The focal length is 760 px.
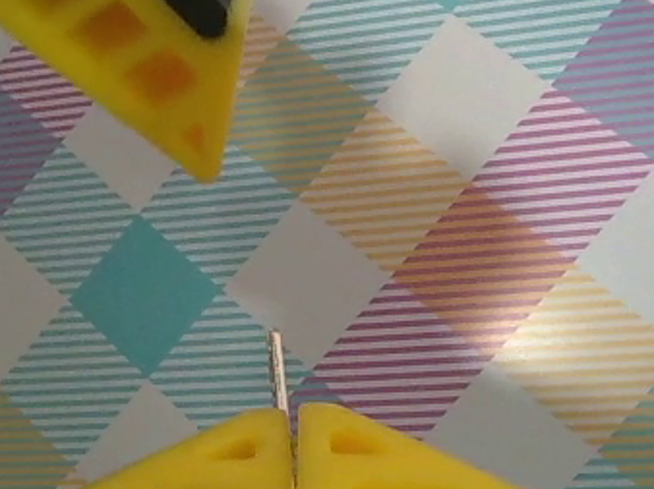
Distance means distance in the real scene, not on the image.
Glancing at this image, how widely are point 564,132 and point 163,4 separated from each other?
0.49 m

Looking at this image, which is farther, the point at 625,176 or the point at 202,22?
the point at 625,176

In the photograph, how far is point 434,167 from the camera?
0.55 m

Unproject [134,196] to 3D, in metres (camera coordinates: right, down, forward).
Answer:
(-0.149, -0.037, 0.579)

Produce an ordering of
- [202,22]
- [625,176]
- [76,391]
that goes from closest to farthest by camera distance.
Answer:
[202,22]
[625,176]
[76,391]

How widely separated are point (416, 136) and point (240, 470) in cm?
49.4

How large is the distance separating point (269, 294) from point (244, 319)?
2.6 cm

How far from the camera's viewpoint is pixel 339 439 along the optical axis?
0.280 feet

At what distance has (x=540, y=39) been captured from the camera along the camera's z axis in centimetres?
54.7

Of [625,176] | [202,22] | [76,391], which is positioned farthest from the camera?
[76,391]

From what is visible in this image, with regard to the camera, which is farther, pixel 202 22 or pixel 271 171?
pixel 271 171

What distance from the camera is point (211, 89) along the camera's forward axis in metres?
0.11

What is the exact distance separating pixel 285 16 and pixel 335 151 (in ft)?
0.37

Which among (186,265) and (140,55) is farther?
(186,265)

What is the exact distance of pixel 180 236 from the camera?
1.883 ft

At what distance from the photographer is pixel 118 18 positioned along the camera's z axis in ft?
0.31

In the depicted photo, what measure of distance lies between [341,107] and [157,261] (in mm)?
182

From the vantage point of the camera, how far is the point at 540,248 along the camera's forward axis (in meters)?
0.54

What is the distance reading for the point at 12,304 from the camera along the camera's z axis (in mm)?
590

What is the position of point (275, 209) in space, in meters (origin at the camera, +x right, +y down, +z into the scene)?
(-0.039, -0.026, 0.566)

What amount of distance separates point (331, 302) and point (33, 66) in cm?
30.6

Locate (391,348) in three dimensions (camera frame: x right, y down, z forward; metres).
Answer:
(0.045, 0.073, 0.552)

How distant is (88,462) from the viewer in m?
0.58
